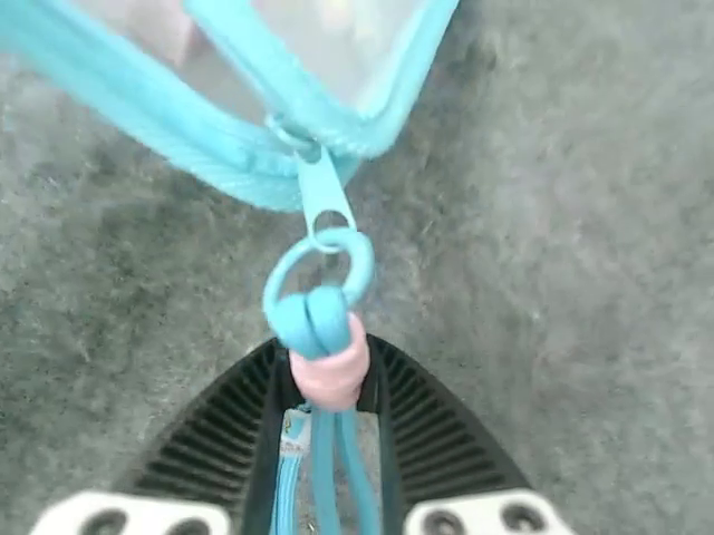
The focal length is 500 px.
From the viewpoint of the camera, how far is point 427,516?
0.076 metres

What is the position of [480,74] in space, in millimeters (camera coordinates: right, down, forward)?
(53, -92, 240)

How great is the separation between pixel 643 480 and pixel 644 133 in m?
0.163

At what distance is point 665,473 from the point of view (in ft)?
0.728

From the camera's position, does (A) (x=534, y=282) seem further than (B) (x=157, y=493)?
Yes

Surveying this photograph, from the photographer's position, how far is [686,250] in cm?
24.1

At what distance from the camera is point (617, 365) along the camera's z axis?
226 millimetres

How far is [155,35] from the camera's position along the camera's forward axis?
0.217m

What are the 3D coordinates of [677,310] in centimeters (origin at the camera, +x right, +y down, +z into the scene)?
(14.4, 2.0, 23.5)

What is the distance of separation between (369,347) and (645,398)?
16.5cm

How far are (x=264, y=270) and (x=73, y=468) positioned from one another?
104 mm

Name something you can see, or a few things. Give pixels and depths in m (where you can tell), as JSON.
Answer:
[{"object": "zip slider", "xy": [319, 185]}, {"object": "pink bead", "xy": [328, 373], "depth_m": 0.112}]

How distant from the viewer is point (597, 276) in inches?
9.14

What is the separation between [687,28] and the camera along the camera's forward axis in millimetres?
263

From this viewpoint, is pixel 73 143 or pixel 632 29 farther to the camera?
pixel 632 29

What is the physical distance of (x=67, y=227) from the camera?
0.204 meters

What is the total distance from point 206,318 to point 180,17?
0.132 m

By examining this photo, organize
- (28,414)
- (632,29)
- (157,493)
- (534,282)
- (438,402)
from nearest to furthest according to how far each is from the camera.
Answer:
(157,493), (438,402), (28,414), (534,282), (632,29)
